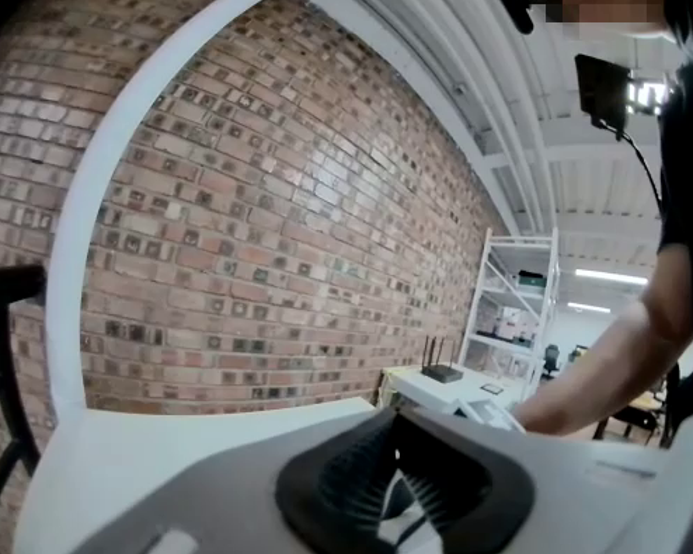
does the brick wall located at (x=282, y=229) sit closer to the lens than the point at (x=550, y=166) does yes
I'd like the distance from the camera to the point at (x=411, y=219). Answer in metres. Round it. 1.11 m
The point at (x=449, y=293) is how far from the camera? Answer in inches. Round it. 56 in
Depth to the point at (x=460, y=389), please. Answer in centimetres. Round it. 92 cm
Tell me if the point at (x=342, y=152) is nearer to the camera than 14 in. no
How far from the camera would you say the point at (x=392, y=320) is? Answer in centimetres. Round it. 106 cm
